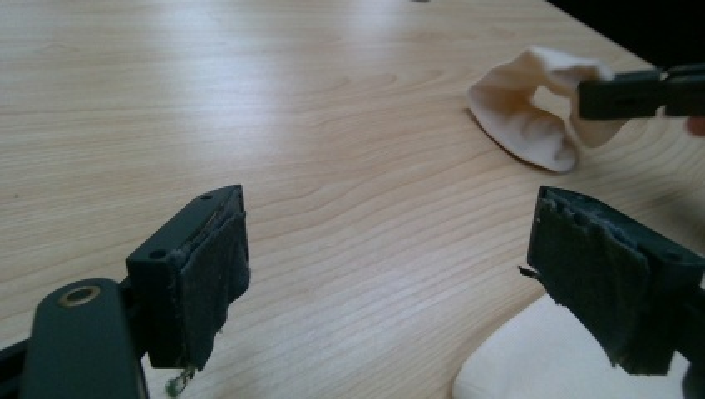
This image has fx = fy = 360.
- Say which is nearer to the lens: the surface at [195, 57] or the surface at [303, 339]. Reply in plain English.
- The surface at [303, 339] is closer.
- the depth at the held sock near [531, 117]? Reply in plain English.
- I'd say 10.4 inches.
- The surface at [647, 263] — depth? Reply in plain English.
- About 2.5 inches.
